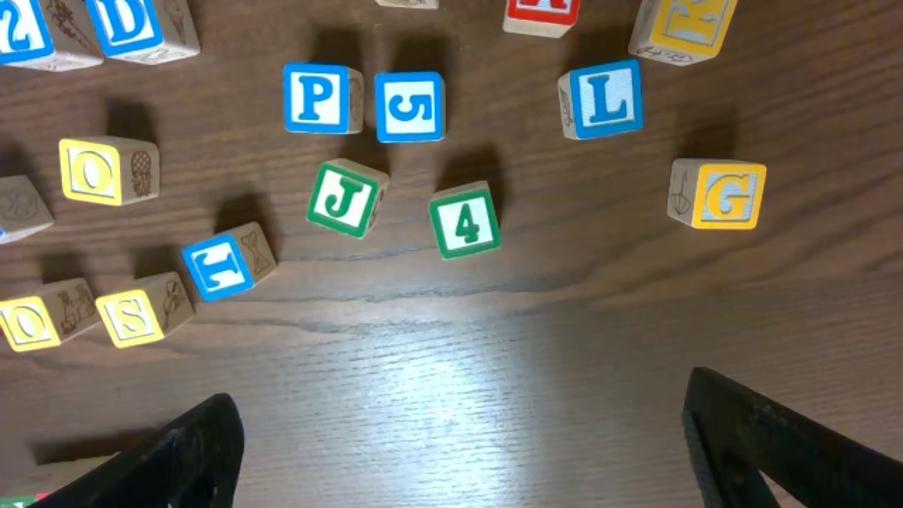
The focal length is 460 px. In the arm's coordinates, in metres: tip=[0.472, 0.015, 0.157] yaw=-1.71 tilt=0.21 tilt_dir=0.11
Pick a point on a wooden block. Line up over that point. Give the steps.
Wooden block: at (48, 316)
Going straight down, the gripper lands at: (463, 262)
Gap right in the image ~ -0.225 m
Gap up in the image ~ -0.035 m
Image right, in the arm's axes = (cos(yaw), sin(yaw)) = (cos(-1.71), sin(-1.71)) = (-0.139, -0.990)
Image up, in the arm's axes = (-sin(yaw), cos(yaw)) = (0.990, -0.139)
Move = gap right * image right + gap up * image up = -0.225 * (-0.139, -0.990) + (-0.035) * (0.990, -0.139) = (-0.003, 0.228) m
Target = tip + move = (0.472, 0.015) + (-0.003, 0.228) = (0.469, 0.243) m
Length of the move = sqrt((-0.003)**2 + 0.228**2) = 0.228 m
Lined up to begin with (within 0.02 m)? 0.228 >= 0.02, so no
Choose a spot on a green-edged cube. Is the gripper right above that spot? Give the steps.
Green-edged cube: at (353, 185)
Going straight down, the gripper lands at: (463, 262)
Gap right in the image ~ -0.053 m
Gap up in the image ~ 0.038 m
Image right, in the arm's axes = (cos(yaw), sin(yaw)) = (cos(-1.71), sin(-1.71)) = (-0.139, -0.990)
Image up, in the arm's axes = (-sin(yaw), cos(yaw)) = (0.990, -0.139)
Move = gap right * image right + gap up * image up = -0.053 * (-0.139, -0.990) + 0.038 * (0.990, -0.139) = (0.045, 0.047) m
Target = tip + move = (0.472, 0.015) + (0.045, 0.047) = (0.517, 0.062) m
Length of the move = sqrt(0.045**2 + 0.047**2) = 0.065 m
Lined up (within 0.02 m)? 0.065 >= 0.02, so no
